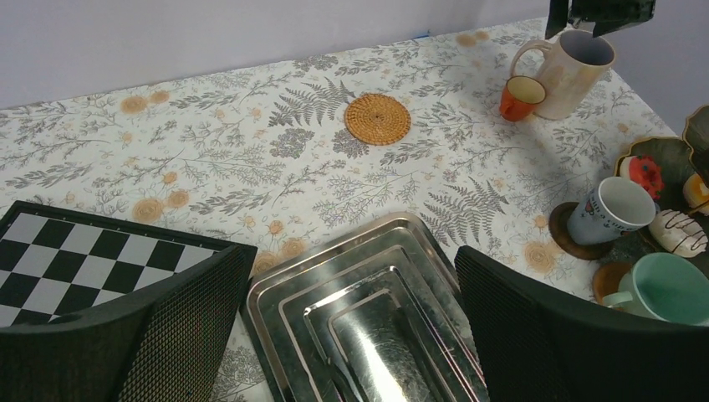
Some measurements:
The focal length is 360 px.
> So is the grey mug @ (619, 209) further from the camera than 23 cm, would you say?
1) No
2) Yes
2)
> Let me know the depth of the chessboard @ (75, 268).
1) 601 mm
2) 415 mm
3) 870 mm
2)
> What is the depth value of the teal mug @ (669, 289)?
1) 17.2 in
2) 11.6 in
1)
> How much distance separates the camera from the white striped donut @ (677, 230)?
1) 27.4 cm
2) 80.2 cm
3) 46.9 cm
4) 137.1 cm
3)
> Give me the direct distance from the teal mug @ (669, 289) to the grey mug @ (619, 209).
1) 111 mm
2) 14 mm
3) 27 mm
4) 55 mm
1)
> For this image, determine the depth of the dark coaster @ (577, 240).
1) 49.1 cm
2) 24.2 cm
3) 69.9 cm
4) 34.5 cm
1)
